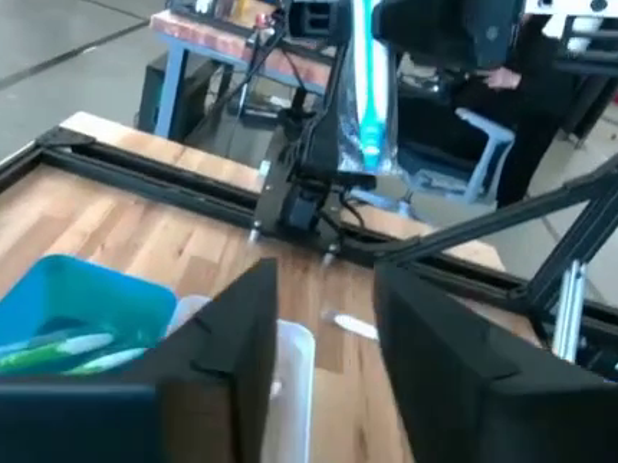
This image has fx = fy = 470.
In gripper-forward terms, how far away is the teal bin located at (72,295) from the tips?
About 27.9 centimeters along the axis.
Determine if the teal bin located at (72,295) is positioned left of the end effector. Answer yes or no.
Yes.
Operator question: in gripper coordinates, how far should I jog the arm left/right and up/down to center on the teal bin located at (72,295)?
Go 20.8 centimeters left and 16.8 centimeters down.
